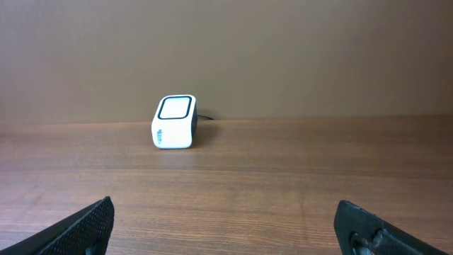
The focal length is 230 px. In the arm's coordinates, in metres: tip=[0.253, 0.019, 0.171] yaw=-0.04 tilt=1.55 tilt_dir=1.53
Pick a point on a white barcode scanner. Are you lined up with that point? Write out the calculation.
White barcode scanner: at (173, 125)
Spot straight below the gripper: below the image
Gap right in the image ~ -0.119 m
Gap up in the image ~ 0.377 m
Image right, in the arm's axes = (cos(yaw), sin(yaw)) = (cos(-0.04), sin(-0.04)) = (0.999, -0.040)
Image up, in the arm's axes = (-sin(yaw), cos(yaw)) = (0.040, 0.999)
Move = gap right * image right + gap up * image up = -0.119 * (0.999, -0.040) + 0.377 * (0.040, 0.999) = (-0.104, 0.381) m
Target = tip + move = (0.253, 0.019) + (-0.104, 0.381) = (0.149, 0.400) m
Distance to move = sqrt((-0.104)**2 + 0.381**2) = 0.395 m
Lined up (within 0.02 m)? 0.395 >= 0.02, so no
